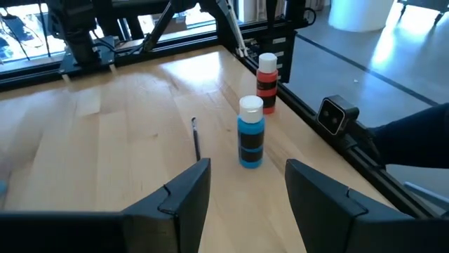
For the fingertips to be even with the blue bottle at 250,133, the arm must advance 0.156 m.
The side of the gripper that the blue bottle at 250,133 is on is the right.
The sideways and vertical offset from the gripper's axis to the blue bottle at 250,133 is 0.018 m to the right and 0.043 m down.
